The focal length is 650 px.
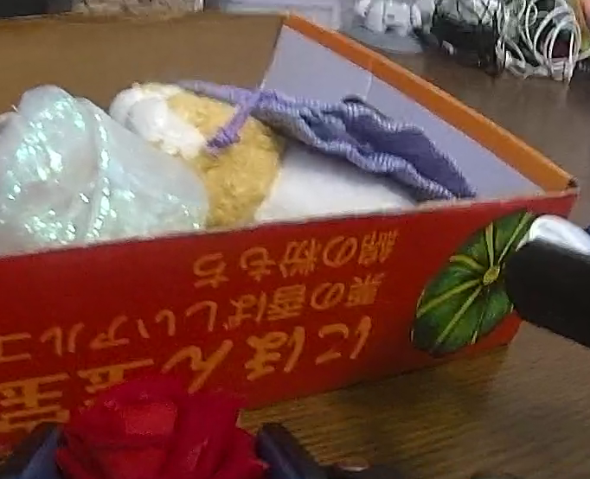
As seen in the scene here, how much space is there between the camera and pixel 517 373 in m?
0.238

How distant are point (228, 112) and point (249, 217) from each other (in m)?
0.034

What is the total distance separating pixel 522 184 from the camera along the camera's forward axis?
235 mm

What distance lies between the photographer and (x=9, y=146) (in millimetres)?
140

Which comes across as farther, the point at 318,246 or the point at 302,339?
the point at 302,339

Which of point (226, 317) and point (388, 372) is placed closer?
point (226, 317)

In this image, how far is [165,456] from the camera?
12.5 centimetres

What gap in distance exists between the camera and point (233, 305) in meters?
0.162

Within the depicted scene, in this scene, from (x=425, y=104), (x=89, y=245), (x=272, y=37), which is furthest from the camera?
(x=272, y=37)

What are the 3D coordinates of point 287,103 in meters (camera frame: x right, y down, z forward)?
(-0.002, -0.043, 0.202)

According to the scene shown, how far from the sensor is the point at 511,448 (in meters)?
0.203

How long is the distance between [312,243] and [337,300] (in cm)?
2.5

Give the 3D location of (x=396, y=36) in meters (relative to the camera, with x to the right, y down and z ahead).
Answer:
(0.118, -0.222, 0.687)

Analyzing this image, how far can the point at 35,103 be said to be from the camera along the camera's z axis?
0.143 meters

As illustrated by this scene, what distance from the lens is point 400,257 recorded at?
182 mm

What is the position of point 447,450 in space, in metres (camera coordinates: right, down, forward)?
(0.051, 0.066, 0.197)

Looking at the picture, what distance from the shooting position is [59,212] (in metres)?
0.139

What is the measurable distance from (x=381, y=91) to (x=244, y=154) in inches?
5.31

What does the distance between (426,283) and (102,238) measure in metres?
0.101

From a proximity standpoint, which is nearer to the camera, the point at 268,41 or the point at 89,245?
the point at 89,245

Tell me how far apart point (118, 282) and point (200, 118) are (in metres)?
0.072

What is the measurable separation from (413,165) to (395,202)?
0.050 feet

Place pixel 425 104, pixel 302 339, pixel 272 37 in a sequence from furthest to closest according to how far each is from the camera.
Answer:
pixel 272 37, pixel 425 104, pixel 302 339
